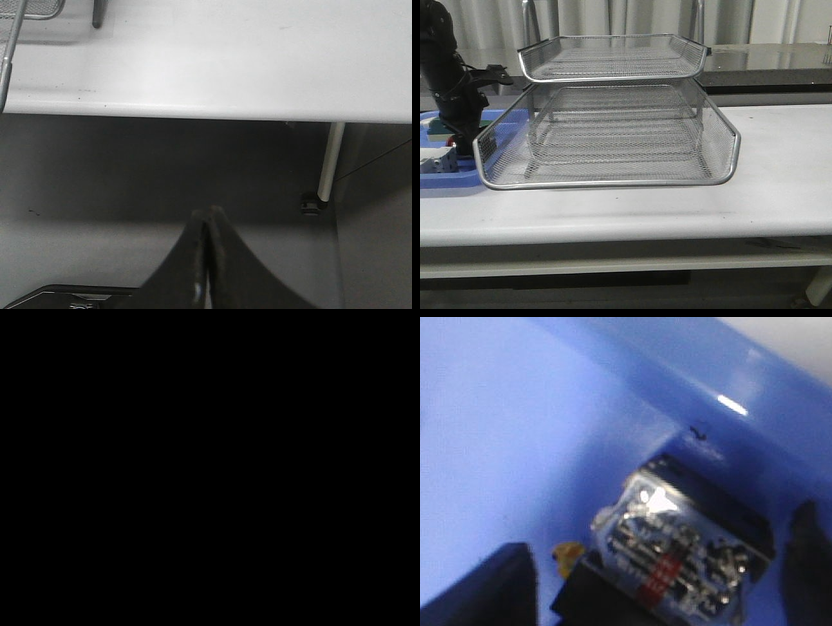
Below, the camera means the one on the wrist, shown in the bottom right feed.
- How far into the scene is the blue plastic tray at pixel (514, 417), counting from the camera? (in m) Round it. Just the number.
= 0.14
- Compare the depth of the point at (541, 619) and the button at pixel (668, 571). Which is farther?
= point at (541, 619)
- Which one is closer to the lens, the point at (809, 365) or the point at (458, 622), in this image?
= point at (458, 622)
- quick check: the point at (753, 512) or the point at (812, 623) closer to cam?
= point at (812, 623)
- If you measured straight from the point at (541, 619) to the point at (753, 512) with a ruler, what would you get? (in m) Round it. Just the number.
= 0.07
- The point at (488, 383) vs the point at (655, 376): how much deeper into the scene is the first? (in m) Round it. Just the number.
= 0.03
